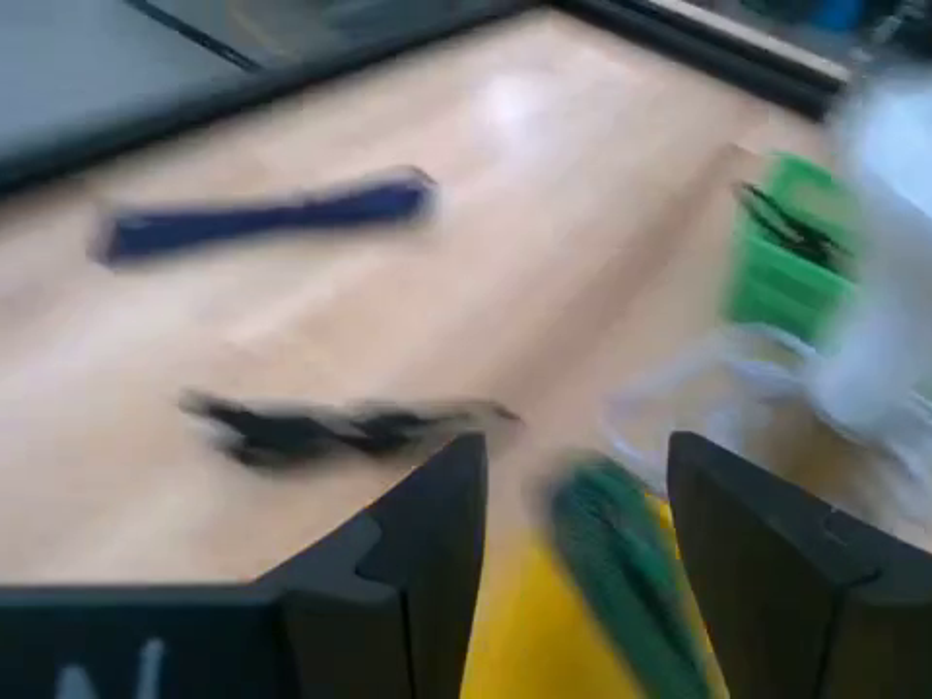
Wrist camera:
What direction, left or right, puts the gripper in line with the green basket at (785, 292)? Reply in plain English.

The side of the gripper that the green basket is on is the right.

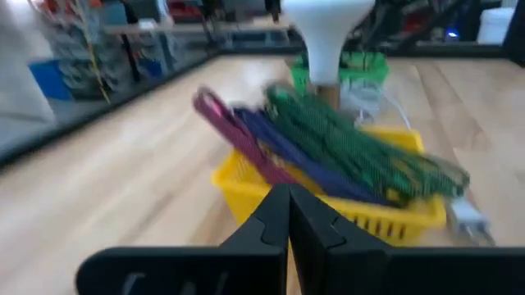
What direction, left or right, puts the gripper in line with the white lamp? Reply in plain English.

The side of the gripper that the white lamp is on is the right.

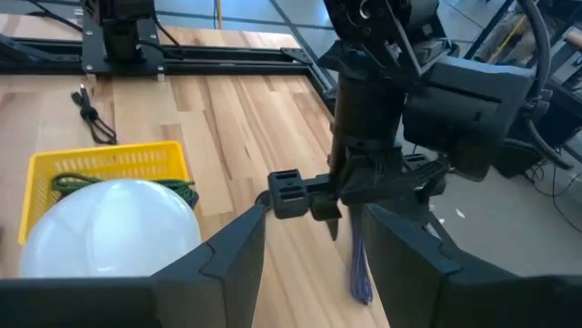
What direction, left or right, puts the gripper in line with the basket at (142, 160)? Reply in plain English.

The side of the gripper that the basket is on is the left.

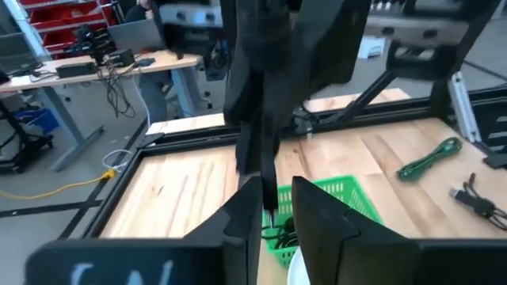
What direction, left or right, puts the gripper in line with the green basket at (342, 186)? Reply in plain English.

The side of the gripper that the green basket is on is the right.

